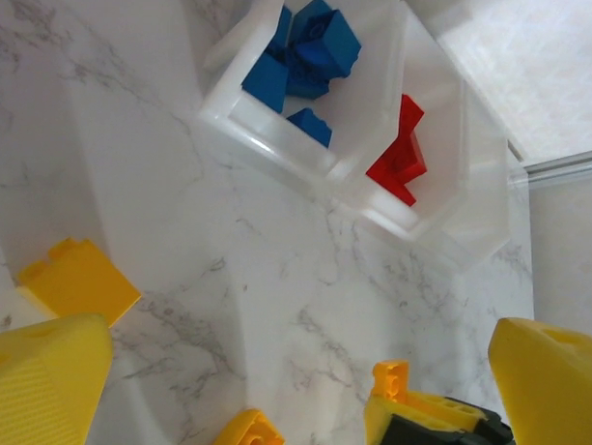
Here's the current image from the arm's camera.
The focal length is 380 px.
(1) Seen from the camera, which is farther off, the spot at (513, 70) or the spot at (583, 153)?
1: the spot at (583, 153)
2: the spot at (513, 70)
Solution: 1
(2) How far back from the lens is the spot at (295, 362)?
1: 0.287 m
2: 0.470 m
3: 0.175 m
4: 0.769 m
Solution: 1
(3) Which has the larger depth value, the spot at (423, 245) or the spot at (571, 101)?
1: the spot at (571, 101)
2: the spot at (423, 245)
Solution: 1
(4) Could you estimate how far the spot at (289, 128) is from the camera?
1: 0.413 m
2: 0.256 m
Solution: 2
